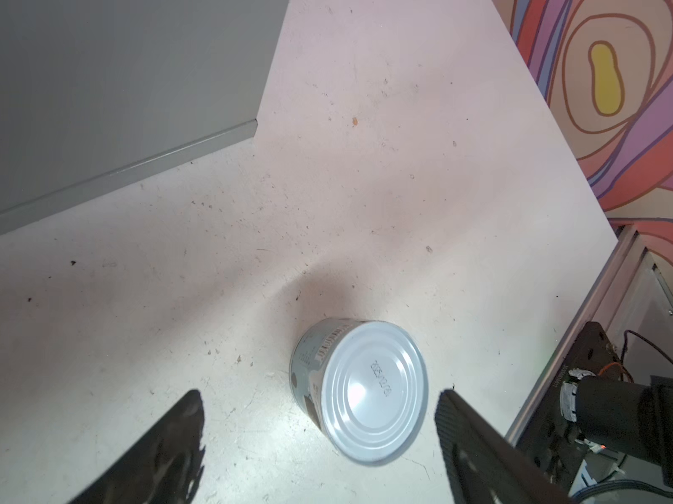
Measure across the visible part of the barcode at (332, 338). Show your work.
Physical size ≈ 2.5 cm
Edge pixels: (317, 359), (342, 325)
Apparent size = sqrt((342 - 317)^2 + (359 - 325)^2) = 42 px
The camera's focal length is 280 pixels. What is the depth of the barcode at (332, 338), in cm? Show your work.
Depth = focal length * physical size / apparent size = 280 * 2.5 / 42 = 16.7 cm
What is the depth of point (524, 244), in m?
0.335
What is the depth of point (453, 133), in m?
0.319
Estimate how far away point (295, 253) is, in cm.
22.6
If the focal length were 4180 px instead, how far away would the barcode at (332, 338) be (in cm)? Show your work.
Depth = focal length * physical size / apparent size = 4180 * 2.5 / 42 = 248.8 cm
